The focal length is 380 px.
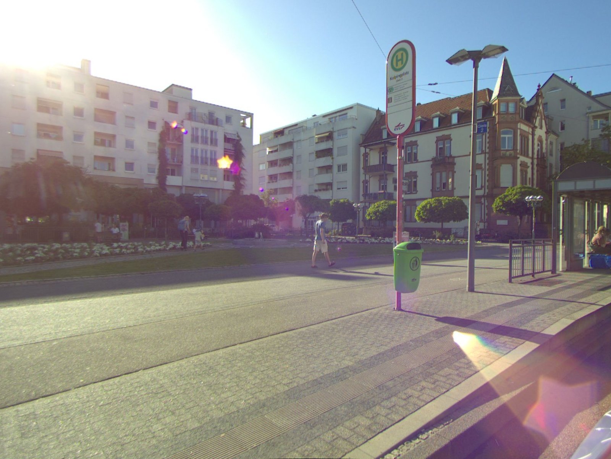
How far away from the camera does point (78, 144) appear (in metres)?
45.2

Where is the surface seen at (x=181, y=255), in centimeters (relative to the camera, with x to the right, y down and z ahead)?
(-507, 102, 1567)

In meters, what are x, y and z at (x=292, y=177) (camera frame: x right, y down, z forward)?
(-2.39, -9.49, 71.91)

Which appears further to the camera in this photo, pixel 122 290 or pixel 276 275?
pixel 276 275

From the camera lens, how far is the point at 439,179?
47887 millimetres

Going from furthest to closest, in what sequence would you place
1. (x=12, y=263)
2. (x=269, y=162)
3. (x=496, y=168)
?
(x=269, y=162) > (x=496, y=168) > (x=12, y=263)

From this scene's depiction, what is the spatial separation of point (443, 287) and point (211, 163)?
51.3m

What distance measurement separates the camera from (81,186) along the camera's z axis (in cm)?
2648

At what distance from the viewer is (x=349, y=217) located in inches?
2114

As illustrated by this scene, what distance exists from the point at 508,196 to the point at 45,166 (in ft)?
118

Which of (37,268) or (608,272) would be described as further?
(37,268)

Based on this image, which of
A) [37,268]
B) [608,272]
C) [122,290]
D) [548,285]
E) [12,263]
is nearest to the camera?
[548,285]

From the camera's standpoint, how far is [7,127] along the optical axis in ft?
135

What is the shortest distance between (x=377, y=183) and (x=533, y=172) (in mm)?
20073

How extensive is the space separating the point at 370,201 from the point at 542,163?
2270 cm

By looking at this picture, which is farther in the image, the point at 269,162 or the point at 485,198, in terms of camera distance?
the point at 269,162

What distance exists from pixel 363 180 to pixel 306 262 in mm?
45897

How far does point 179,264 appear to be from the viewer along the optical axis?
13.1 m

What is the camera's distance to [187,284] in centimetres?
950

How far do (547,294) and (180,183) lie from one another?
51.3 metres

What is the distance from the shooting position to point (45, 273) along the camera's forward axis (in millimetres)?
10534

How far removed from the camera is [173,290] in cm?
857

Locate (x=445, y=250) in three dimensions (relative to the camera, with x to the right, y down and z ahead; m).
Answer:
(7.92, 1.14, 21.36)
